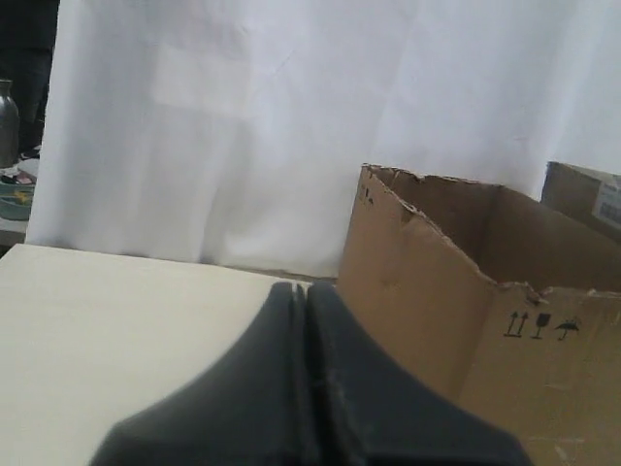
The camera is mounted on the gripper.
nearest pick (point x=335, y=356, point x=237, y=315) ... Point x=335, y=356
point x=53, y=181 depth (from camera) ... 61.4 cm
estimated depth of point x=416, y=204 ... 65.9 cm
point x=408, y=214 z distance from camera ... 46.8 cm
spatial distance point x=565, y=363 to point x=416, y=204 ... 32.8 cm
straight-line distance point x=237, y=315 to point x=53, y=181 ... 29.0 cm
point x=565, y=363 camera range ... 35.8 cm
